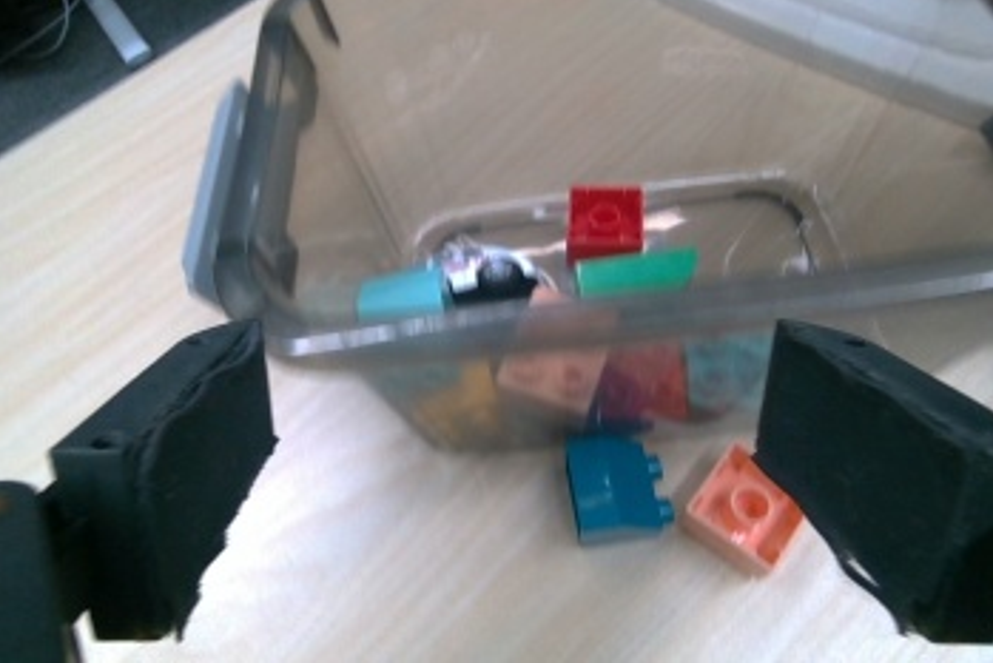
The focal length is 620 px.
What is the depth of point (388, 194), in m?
0.289
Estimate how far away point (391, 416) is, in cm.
26.7
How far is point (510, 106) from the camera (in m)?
0.337
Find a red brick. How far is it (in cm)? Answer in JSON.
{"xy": [604, 220], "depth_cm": 27.3}
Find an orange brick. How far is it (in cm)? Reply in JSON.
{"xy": [741, 505], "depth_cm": 21.2}
